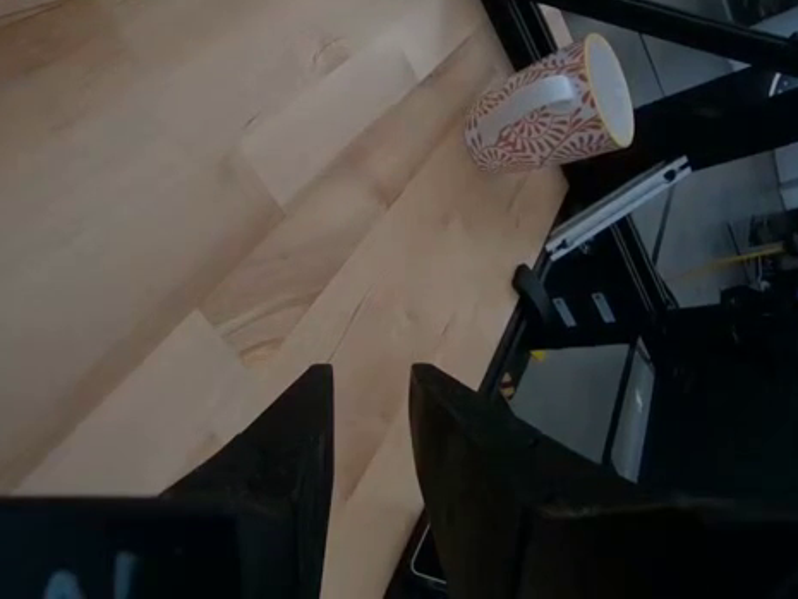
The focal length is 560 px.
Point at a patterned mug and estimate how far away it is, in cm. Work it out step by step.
Location: (553, 117)
Edges: (534, 65), (559, 162)
Size in the image = √((559 − 534)² + (162 − 65)²) = 100 px
Physical size ≈ 7.3 cm
Distance from the camera = focal length × physical size / size in the image = 560 × 7.3 / 100 = 40.9 cm
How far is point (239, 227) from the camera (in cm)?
28.9
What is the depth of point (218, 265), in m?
0.276
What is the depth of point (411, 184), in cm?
39.9
